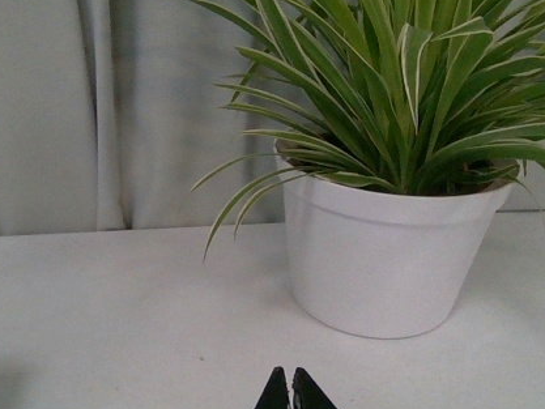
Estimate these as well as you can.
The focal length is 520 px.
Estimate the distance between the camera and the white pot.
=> Approximately 34.8 cm
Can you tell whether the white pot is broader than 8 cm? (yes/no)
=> Yes
